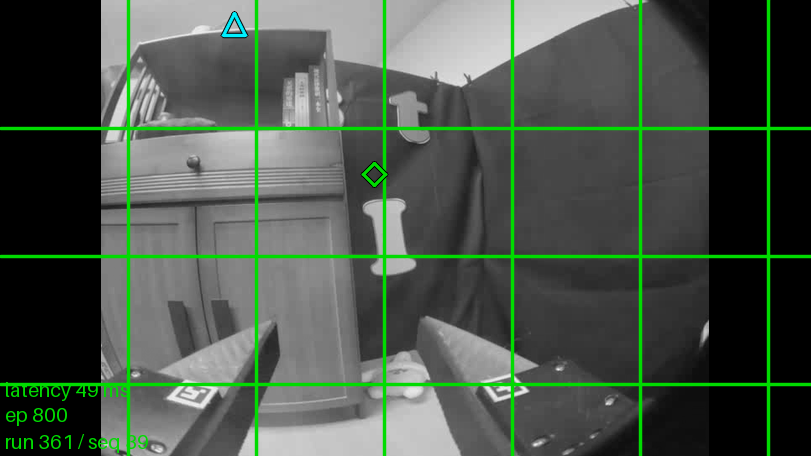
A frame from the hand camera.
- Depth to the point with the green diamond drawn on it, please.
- It's about 99.7 centimeters away.
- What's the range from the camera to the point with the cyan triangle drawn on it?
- Depth: 126.7 centimeters.
